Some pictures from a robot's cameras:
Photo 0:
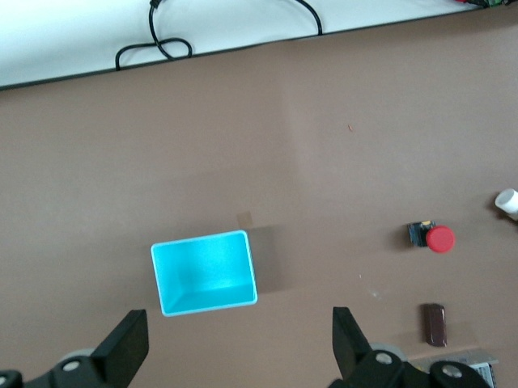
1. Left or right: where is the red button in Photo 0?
Right.
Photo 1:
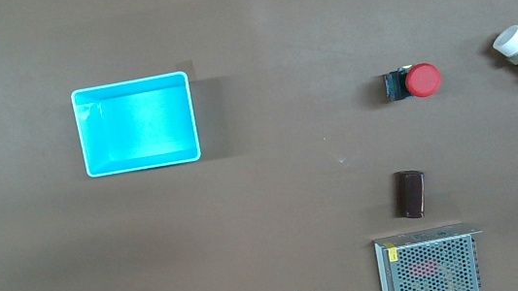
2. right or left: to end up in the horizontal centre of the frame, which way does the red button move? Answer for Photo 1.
Left.
